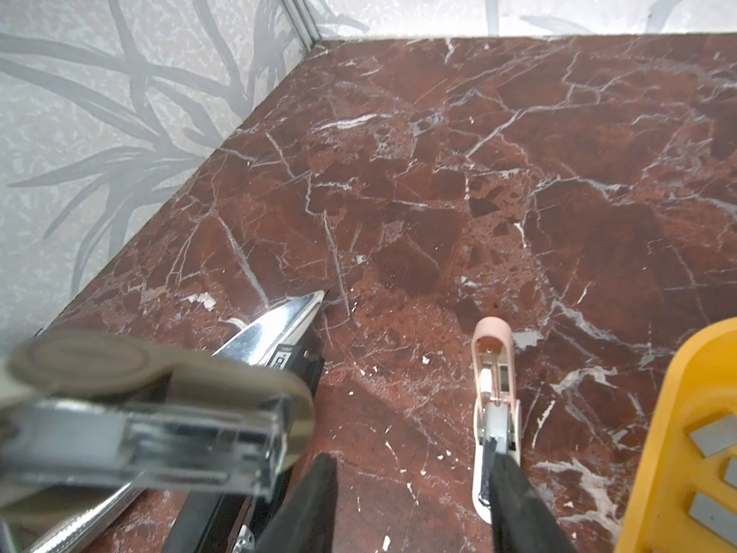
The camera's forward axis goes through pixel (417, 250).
Give the position of the staples in the camera frame (x right, y down, z forward), in cm.
(17.2, 9.0, 20.3)

